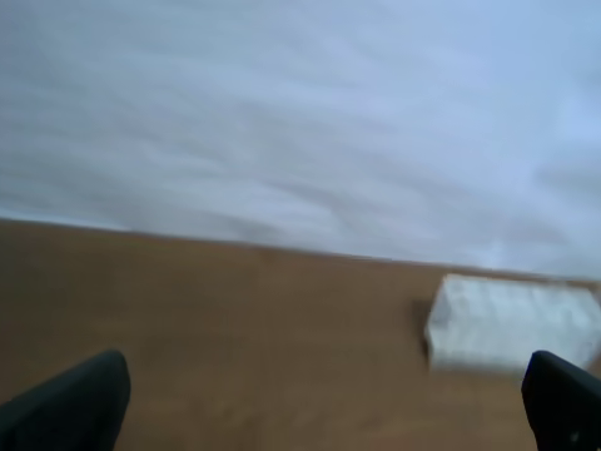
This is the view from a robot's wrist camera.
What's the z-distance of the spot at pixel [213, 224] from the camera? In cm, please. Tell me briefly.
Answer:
Looking through the camera, the spot at pixel [213, 224] is about 61.1 centimeters away.
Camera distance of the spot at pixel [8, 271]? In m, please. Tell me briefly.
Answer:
The estimated depth of the spot at pixel [8, 271] from the camera is 0.544 meters.
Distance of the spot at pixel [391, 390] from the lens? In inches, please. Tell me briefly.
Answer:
The camera sees the spot at pixel [391, 390] at a depth of 17.0 inches.
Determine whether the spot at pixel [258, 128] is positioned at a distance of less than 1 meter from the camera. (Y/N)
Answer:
Y
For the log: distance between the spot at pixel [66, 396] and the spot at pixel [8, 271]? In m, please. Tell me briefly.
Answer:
The spot at pixel [66, 396] and the spot at pixel [8, 271] are 0.571 meters apart.
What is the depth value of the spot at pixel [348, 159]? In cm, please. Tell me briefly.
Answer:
The range from the camera to the spot at pixel [348, 159] is 53.6 centimeters.
